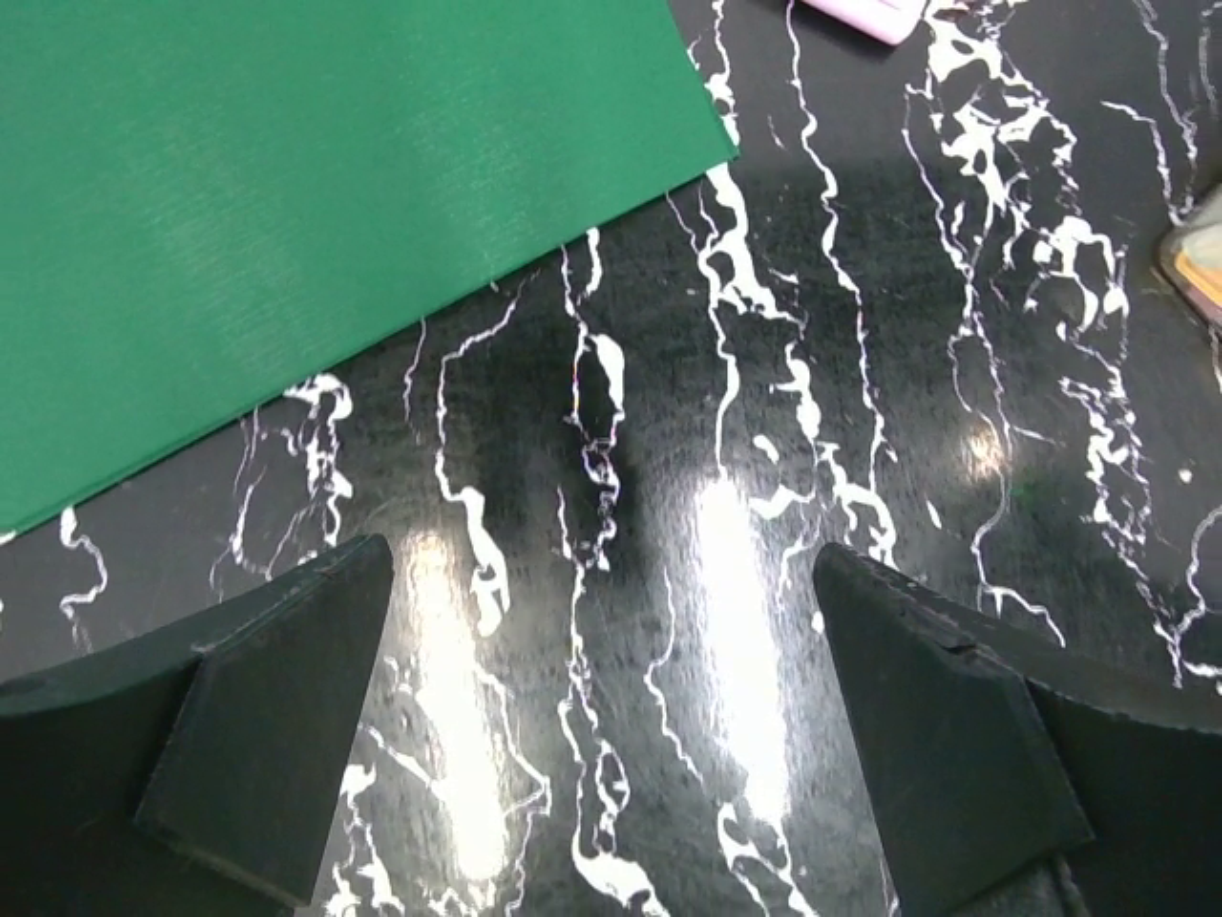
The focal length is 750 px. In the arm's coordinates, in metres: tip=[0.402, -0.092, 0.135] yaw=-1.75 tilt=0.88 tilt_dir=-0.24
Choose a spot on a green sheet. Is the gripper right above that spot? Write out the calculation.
Green sheet: pixel (249, 186)
Spot straight below the gripper: (582, 520)
Offset right in the picture ≈ -0.116 m
Offset up in the picture ≈ 0.115 m
Picture right, in the arm's axes = (cos(yaw), sin(yaw)) = (cos(-1.75), sin(-1.75)) = (-0.178, -0.984)
Picture up, in the arm's axes = (-sin(yaw), cos(yaw)) = (0.984, -0.178)
Move = offset right · picture right + offset up · picture up = -0.116 · (-0.178, -0.984) + 0.115 · (0.984, -0.178) = (0.134, 0.094) m
Goal = tip + move = (0.402, -0.092) + (0.134, 0.094) = (0.536, 0.002) m
Distance to move = √(0.134² + 0.094²) = 0.164 m
Lined up (within 0.02 m)? 0.164 ≥ 0.02, so no
